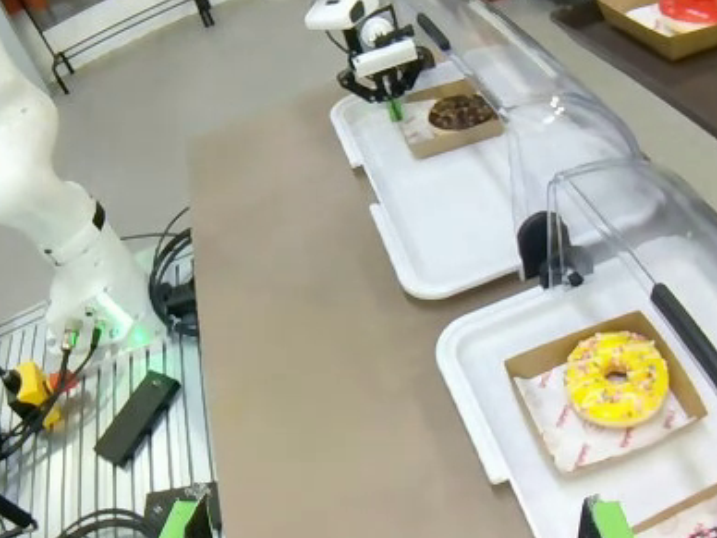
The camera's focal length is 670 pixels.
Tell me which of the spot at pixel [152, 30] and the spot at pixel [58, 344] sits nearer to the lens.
the spot at pixel [58, 344]
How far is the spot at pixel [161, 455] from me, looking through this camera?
33.7 in
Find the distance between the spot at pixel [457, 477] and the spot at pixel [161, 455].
18.3 in
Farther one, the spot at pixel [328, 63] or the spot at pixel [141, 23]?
the spot at pixel [141, 23]
